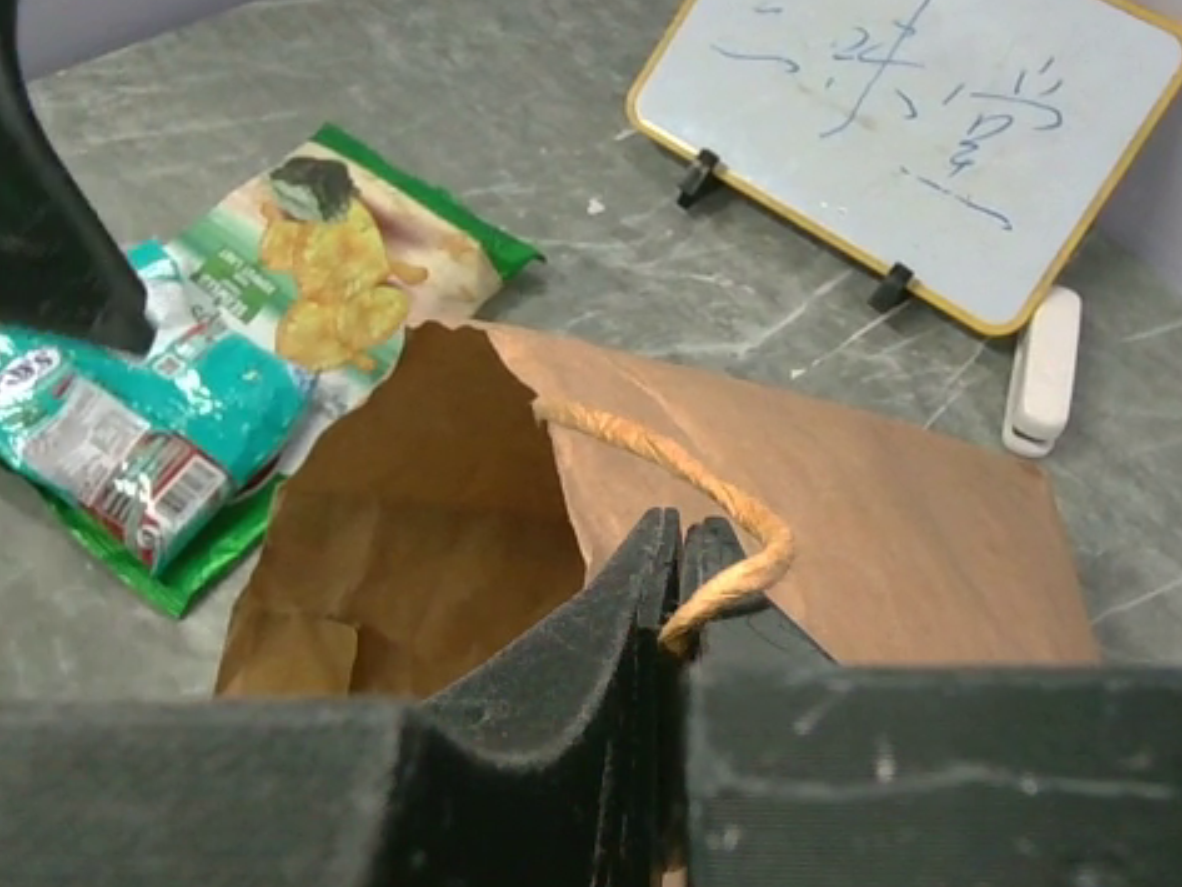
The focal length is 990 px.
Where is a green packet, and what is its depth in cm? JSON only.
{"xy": [321, 258], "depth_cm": 57.9}
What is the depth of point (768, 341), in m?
0.602
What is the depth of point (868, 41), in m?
0.618
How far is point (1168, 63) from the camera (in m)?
0.569
